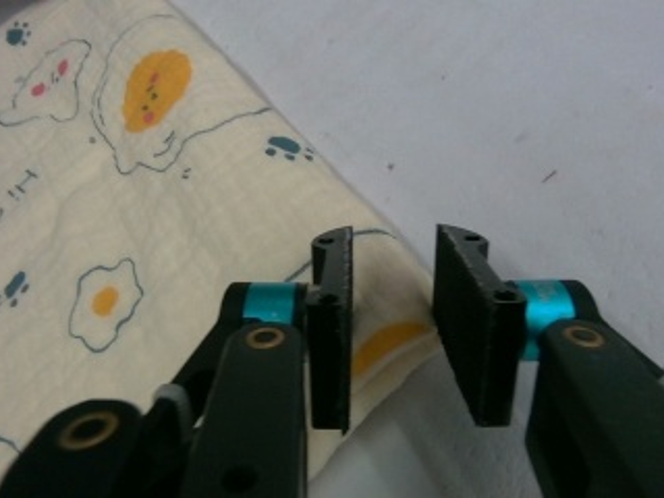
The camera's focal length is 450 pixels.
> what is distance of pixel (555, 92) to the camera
Close to 4.9 inches.
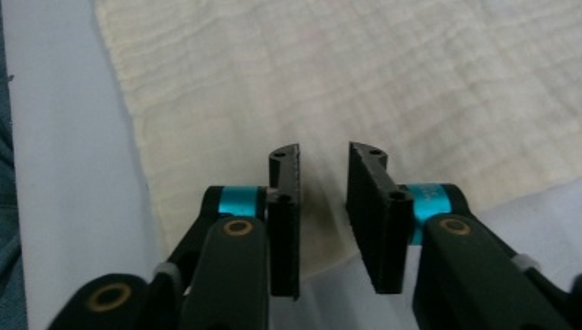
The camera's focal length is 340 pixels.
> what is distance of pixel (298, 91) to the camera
Close to 5.0 inches.
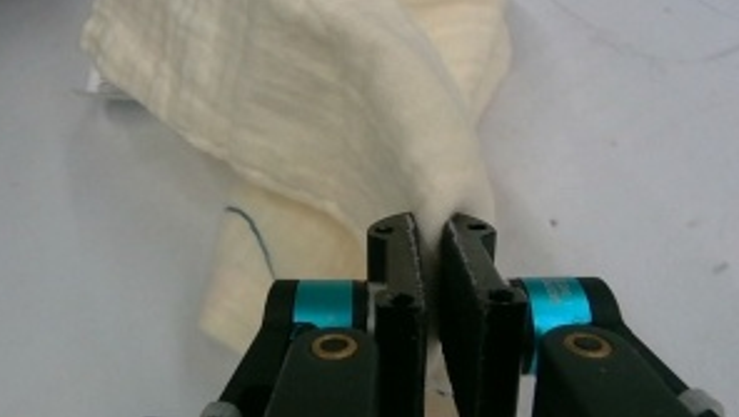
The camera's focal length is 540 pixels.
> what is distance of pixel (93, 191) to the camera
Close to 8.0 inches.
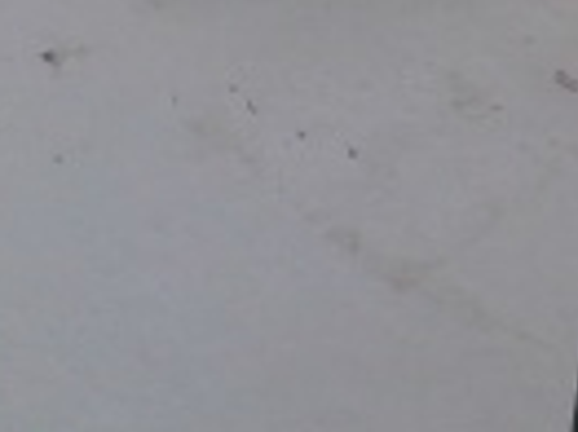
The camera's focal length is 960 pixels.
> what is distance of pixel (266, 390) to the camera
Close to 7.8 inches.
